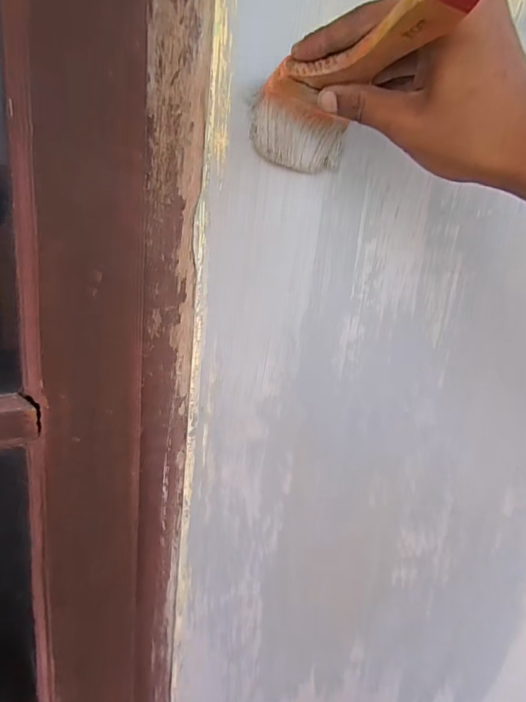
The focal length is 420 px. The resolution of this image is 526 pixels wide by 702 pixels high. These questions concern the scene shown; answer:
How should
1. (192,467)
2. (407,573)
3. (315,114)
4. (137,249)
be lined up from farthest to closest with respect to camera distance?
(407,573) > (192,467) > (315,114) > (137,249)

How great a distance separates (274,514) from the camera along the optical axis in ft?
1.338

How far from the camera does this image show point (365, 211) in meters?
0.344

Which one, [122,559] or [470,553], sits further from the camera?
[470,553]

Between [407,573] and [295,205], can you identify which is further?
[407,573]

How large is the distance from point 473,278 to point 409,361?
9.3 cm

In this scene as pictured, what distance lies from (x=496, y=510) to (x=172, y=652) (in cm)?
36.3

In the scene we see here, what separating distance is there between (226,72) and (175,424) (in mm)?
248

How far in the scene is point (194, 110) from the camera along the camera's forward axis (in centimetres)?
26.5

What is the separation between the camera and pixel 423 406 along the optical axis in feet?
1.339

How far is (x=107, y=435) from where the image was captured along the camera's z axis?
280 millimetres

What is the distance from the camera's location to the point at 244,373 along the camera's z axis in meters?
0.345

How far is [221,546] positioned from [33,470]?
194 mm

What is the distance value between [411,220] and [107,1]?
10.25 inches

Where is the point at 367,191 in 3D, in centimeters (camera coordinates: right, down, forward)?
(8.6, -13.0, 33.9)

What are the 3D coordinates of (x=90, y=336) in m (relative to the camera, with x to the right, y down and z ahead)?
(-0.106, -0.009, 0.255)

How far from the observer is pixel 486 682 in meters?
0.555

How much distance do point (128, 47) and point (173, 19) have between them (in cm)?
4.0

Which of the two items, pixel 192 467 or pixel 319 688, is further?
pixel 319 688

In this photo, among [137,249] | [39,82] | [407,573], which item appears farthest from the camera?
[407,573]

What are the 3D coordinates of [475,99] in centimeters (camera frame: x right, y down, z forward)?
(10.5, -12.4, 20.5)

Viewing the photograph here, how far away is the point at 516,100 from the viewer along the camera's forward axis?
201 mm

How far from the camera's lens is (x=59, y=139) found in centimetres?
21.5
